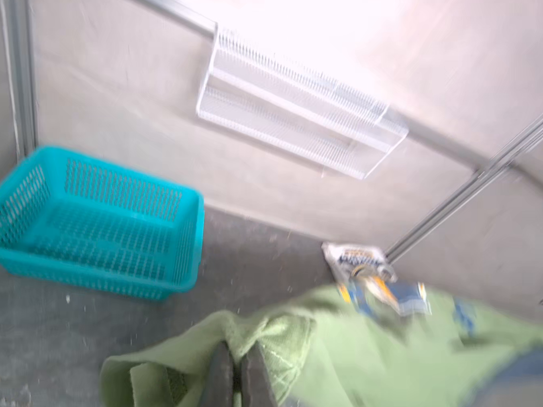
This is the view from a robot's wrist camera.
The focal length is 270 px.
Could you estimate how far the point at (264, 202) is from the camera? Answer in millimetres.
~836 mm
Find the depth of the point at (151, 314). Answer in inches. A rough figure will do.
~19 in
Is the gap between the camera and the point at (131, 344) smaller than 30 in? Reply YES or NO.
YES
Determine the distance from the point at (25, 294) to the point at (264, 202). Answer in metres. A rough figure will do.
~0.60 m
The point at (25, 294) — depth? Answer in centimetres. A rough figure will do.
~41 cm
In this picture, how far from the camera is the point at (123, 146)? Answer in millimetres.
~651 mm
